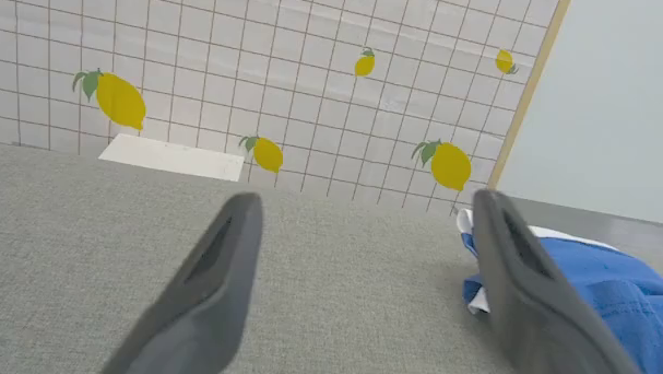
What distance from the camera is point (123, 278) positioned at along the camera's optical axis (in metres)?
0.30

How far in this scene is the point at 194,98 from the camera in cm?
90.3

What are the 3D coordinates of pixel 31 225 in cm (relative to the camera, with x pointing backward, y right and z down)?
(-33.1, -18.5, 2.3)

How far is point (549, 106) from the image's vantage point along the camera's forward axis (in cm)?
110.7

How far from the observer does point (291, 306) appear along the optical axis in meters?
0.31

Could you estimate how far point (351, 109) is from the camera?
0.92 meters

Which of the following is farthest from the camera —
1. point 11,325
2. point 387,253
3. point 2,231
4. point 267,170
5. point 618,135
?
point 618,135

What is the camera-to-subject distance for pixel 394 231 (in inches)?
16.86

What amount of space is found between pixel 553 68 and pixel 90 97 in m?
0.88

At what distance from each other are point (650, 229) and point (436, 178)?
672 mm

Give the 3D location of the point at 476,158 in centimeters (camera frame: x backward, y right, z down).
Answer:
(-97.2, 26.8, -5.6)

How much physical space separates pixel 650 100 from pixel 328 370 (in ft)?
3.66

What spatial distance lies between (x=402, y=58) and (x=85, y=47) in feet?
1.69

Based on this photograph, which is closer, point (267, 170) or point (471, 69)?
point (471, 69)

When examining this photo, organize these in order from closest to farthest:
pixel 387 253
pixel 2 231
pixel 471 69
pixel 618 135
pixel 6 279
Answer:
pixel 6 279 < pixel 2 231 < pixel 387 253 < pixel 471 69 < pixel 618 135

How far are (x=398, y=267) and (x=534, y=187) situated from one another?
93.1 centimetres

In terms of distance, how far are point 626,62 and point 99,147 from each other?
1.04m

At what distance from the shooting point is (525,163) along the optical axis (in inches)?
46.06

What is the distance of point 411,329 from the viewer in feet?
1.04

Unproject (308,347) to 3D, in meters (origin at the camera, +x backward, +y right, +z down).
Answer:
(-0.286, -0.012, 0.085)

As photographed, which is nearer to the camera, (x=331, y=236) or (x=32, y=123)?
(x=331, y=236)

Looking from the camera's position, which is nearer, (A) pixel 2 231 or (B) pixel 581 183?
(A) pixel 2 231

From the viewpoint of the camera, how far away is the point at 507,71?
0.90 metres
